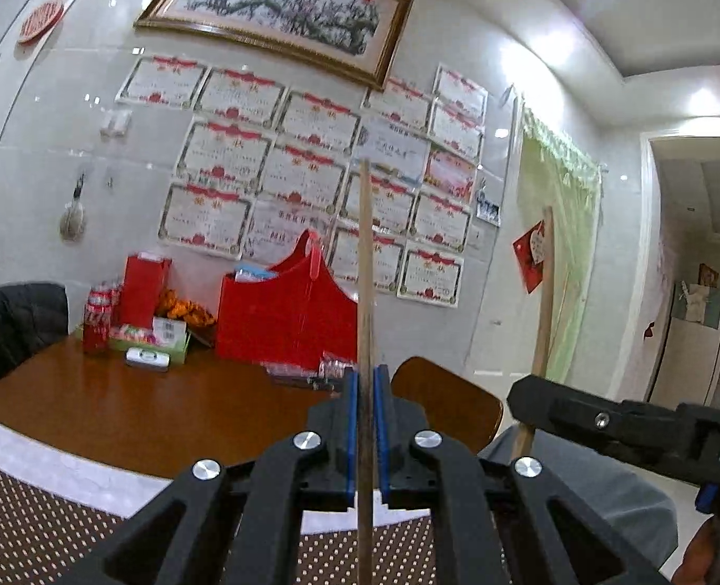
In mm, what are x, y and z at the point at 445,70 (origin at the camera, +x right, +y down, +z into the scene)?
(358, -943, 1099)

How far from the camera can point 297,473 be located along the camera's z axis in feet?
0.219

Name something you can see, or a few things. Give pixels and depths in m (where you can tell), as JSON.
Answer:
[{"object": "brown wooden table", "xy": [149, 407], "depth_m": 0.419}, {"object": "wooden chopstick", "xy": [365, 280]}]

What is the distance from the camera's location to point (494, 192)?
1.276 meters

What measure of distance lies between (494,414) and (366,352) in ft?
2.247

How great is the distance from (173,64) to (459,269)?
51.37 inches

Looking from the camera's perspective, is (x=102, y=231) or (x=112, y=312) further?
(x=102, y=231)

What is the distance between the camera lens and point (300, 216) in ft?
3.208

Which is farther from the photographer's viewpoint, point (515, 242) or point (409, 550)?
point (515, 242)

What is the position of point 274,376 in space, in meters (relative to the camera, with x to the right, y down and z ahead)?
(-0.205, 0.201, 0.736)

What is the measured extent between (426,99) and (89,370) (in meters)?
1.351

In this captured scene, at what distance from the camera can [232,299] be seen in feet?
2.470

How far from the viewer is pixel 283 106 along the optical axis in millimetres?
896

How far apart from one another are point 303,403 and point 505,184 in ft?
4.073

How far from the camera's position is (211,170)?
2.784 feet

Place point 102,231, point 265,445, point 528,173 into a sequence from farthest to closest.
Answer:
point 528,173
point 102,231
point 265,445

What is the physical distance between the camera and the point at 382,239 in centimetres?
109.7

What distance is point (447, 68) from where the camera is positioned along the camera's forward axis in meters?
1.103
